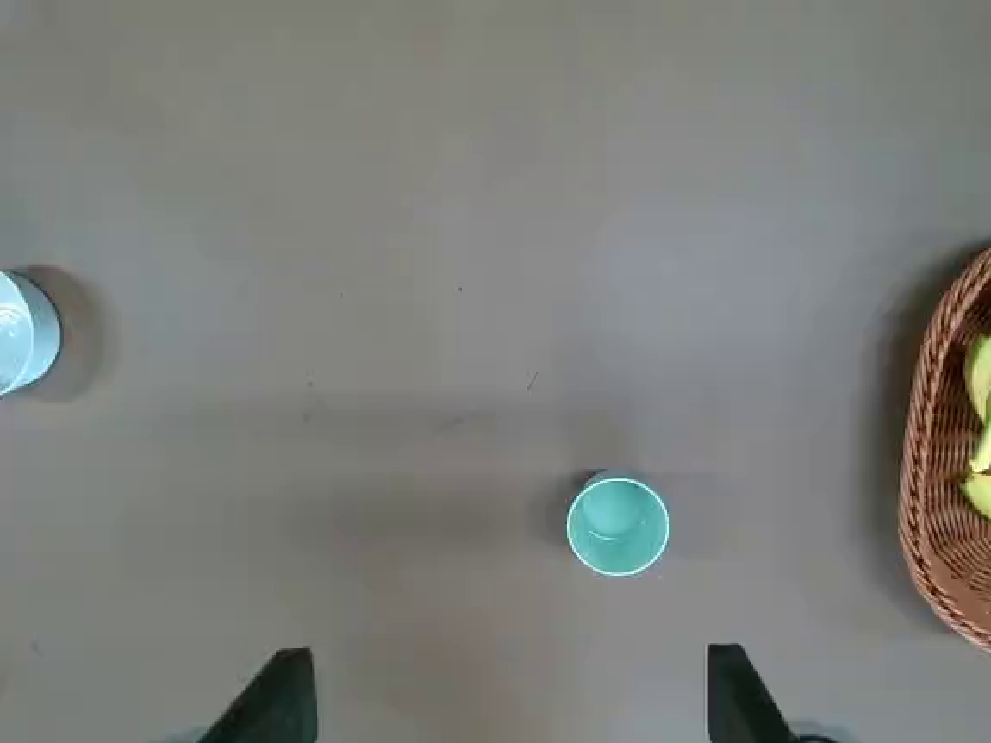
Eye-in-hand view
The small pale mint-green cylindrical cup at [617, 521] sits 42.2 cm from the gripper's fingertips.
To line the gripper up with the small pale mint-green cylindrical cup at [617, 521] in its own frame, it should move 6.2 cm right and 8.3 cm down.
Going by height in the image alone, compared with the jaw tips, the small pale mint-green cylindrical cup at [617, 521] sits higher.
